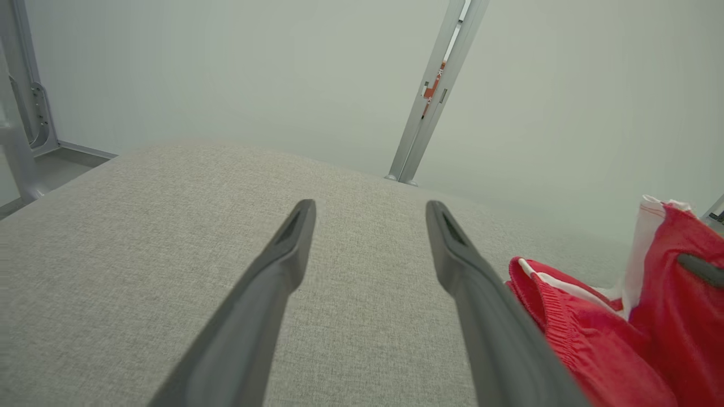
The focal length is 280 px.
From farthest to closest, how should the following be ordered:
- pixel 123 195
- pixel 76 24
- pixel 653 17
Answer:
pixel 76 24
pixel 653 17
pixel 123 195

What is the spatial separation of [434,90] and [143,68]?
2.383 ft

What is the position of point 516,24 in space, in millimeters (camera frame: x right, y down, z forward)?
(338, -373, 591)

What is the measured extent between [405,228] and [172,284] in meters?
0.238

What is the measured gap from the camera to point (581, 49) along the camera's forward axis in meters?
0.605

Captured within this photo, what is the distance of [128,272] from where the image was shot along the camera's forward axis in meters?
0.201

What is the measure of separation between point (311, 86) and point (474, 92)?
39.6 centimetres

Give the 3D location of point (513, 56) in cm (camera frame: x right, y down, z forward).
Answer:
(34.7, -31.6, 62.3)

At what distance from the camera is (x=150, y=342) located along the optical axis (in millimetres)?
167

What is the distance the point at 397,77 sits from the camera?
0.659 m

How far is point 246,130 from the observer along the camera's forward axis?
2.428ft

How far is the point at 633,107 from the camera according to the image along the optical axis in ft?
2.162

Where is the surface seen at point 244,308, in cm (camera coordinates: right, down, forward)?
(-2.7, 2.6, 6.2)

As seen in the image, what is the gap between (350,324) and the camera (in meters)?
0.212

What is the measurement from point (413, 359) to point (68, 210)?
33.0 centimetres

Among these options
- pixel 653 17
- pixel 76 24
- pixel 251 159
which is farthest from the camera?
pixel 76 24

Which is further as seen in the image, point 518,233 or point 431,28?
point 431,28

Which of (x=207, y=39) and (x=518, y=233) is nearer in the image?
(x=518, y=233)

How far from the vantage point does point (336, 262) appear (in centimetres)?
26.0

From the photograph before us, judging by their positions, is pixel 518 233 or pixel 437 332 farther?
pixel 518 233

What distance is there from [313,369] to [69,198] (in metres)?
0.290

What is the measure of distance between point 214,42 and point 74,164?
1.932 ft

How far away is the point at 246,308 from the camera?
0.063 meters
